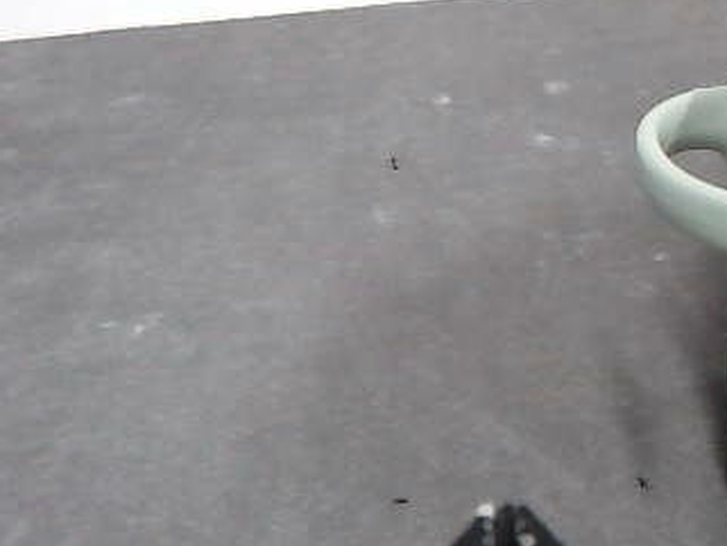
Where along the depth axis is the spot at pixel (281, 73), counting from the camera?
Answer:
65.4cm
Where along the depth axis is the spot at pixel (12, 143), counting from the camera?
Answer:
61.4cm
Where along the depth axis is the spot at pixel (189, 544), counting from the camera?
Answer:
30.7cm
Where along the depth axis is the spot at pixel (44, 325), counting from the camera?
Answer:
43.0cm
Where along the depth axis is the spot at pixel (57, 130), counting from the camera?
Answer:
62.3cm
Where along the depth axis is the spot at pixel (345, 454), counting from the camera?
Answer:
33.1cm
